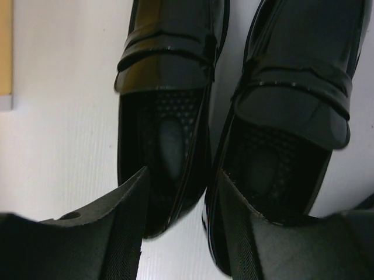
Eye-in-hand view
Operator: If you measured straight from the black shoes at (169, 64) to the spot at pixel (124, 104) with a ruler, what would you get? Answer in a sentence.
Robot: The distance separating the black shoes at (169, 64) and the spot at pixel (124, 104) is roughly 4.9 cm.
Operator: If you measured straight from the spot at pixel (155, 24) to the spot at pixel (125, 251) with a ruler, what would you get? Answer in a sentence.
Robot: The distance separating the spot at pixel (155, 24) and the spot at pixel (125, 251) is roughly 16.2 cm.
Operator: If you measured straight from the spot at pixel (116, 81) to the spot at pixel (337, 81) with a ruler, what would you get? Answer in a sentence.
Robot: The distance separating the spot at pixel (116, 81) and the spot at pixel (337, 81) is roughly 17.1 cm.
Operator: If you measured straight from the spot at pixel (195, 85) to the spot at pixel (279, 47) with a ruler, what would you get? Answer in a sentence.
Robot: The distance separating the spot at pixel (195, 85) and the spot at pixel (279, 47) is roughly 6.8 cm.
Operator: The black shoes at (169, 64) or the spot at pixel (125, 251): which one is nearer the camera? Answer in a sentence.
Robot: In the comparison between the black shoes at (169, 64) and the spot at pixel (125, 251), the closer to the camera is the spot at pixel (125, 251).
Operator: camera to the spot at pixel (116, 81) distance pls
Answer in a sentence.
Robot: The spot at pixel (116, 81) has a depth from the camera of 19.4 cm.
